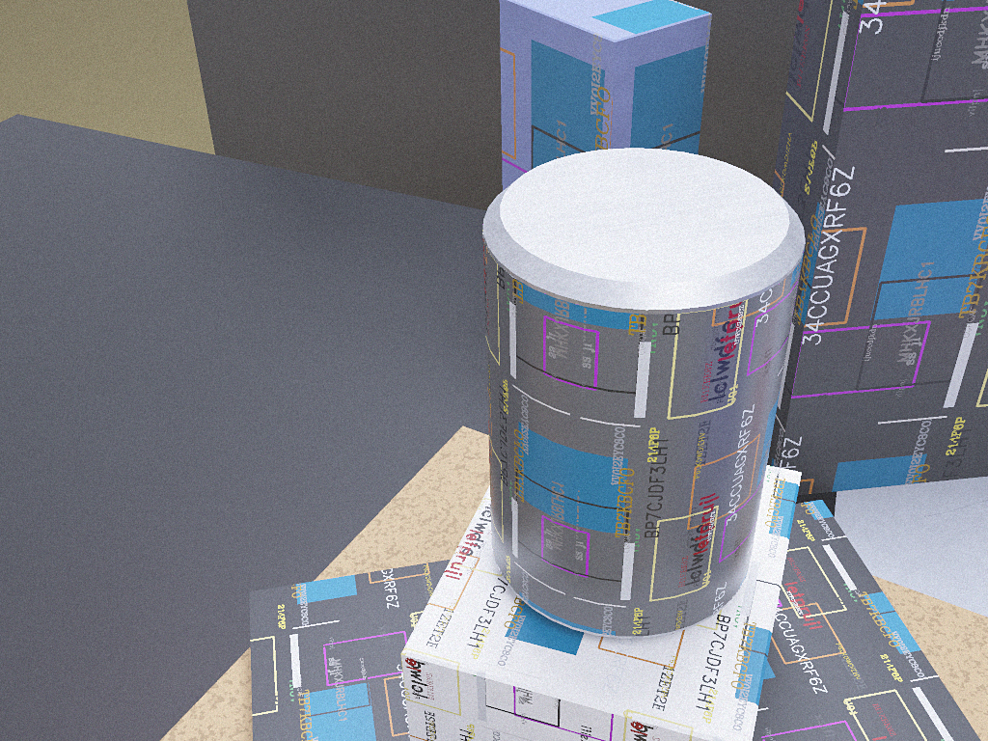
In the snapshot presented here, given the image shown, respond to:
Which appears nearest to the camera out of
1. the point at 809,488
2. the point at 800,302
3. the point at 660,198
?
the point at 660,198

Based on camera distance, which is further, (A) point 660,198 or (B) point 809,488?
(B) point 809,488

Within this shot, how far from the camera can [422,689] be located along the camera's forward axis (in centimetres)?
28.9

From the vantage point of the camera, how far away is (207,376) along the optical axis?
2.075 ft

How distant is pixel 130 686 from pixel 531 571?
25.2 cm

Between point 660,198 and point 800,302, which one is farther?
point 800,302

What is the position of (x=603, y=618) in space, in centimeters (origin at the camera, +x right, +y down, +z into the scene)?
(2.8, 6.4, 27.6)

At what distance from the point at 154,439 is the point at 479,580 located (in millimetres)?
338

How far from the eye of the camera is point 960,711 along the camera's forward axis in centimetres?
34.8

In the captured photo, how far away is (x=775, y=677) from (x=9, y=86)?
3733 millimetres

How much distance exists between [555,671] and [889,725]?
13.5 cm

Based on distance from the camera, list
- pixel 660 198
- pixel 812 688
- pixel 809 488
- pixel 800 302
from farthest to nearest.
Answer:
pixel 809 488
pixel 800 302
pixel 812 688
pixel 660 198

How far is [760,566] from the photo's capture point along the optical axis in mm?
305

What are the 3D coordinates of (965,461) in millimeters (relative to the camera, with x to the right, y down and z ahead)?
(237, 46, 538)

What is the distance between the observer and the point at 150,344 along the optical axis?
661mm

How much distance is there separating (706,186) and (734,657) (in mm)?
122

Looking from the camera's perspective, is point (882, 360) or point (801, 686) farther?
point (882, 360)

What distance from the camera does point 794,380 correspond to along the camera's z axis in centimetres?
49.4

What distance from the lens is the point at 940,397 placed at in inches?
20.10

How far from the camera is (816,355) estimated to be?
0.49 m

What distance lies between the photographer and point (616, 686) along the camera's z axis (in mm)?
272

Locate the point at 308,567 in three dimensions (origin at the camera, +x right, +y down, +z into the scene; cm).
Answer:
(-8.8, 9.3, 50.7)

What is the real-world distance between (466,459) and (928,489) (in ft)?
0.80
